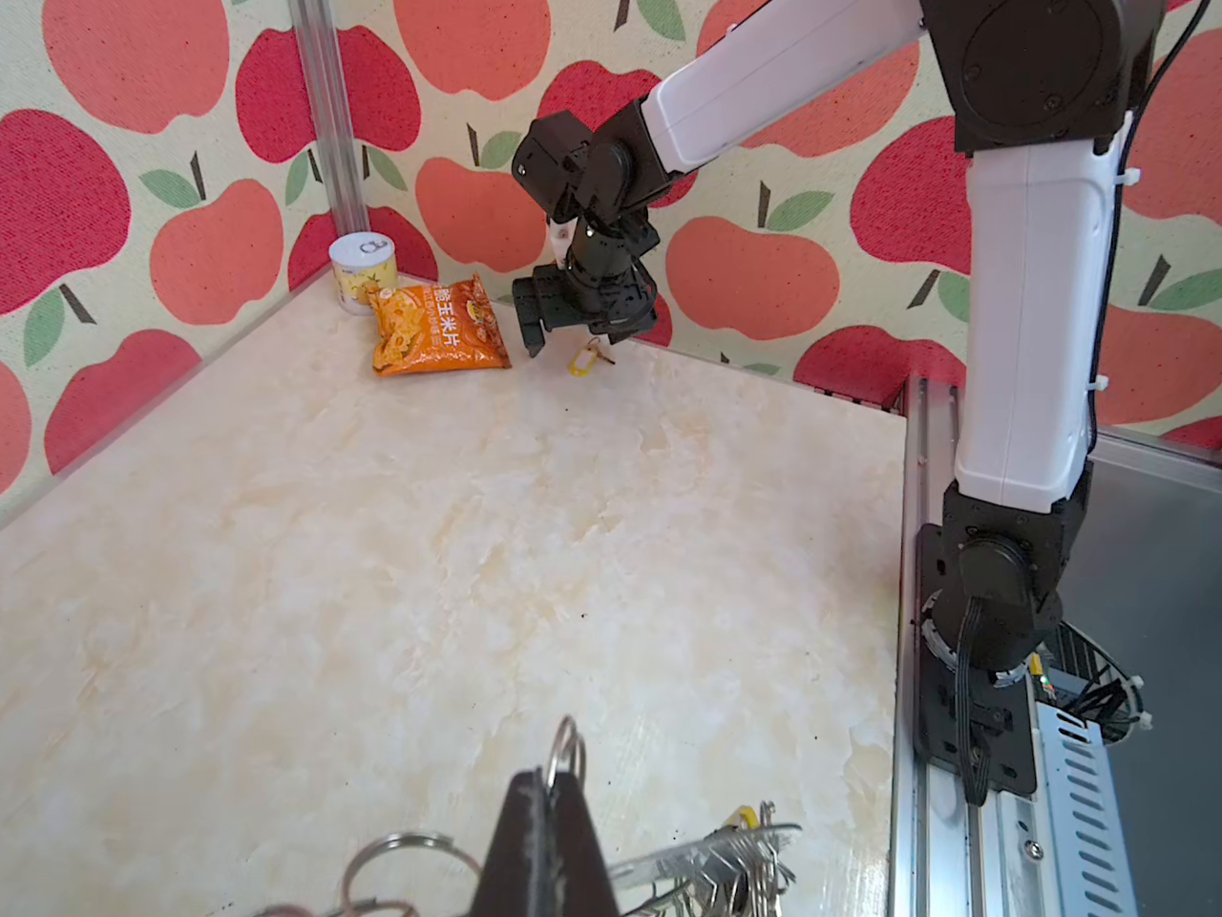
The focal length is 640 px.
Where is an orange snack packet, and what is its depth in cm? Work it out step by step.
Position in the image: (438, 330)
Edges: (379, 329), (496, 321)
Apparent span = √((496 − 379)² + (329 − 321)²) = 117 px
Real span ≈ 12.7 cm
Distance = focal length × real span / apparent span = 640 × 12.7 / 117 = 69.5 cm
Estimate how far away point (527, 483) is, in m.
0.589
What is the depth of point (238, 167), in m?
0.725
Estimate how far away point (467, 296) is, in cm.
72.8
